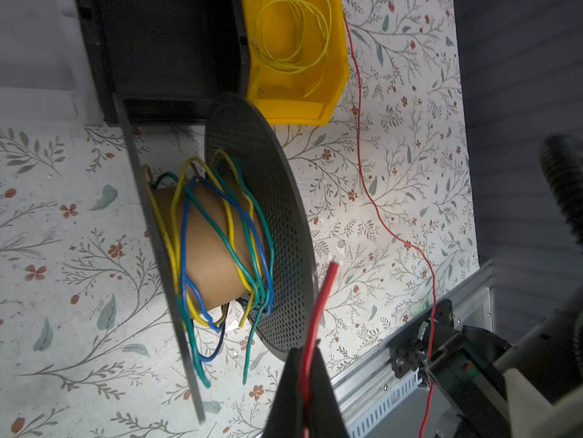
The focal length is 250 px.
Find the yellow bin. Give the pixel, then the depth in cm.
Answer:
(293,103), 29.8 cm

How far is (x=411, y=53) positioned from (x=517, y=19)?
0.864 feet

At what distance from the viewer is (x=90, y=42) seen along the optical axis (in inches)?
7.01

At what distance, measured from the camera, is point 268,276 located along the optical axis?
0.166 m

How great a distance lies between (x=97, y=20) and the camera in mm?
182

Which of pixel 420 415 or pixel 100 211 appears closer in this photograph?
pixel 100 211

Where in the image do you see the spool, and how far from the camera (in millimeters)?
(215, 241), 156 millimeters

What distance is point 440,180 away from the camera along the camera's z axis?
52.0cm

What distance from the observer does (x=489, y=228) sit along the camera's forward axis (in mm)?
632

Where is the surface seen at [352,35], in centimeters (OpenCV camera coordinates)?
(9.8, -26.9, 39.3)

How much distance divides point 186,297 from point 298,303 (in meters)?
0.064

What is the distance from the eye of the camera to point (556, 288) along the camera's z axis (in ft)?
1.779

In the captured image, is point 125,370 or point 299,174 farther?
point 299,174

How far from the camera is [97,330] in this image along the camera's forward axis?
0.250 metres

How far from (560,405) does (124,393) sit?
330 mm

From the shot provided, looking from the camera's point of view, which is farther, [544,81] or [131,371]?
[544,81]

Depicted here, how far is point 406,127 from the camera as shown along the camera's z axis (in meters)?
0.462

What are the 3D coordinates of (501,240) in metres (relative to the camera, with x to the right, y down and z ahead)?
(0.530, 0.051, 0.613)

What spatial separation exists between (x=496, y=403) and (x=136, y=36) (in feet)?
1.249
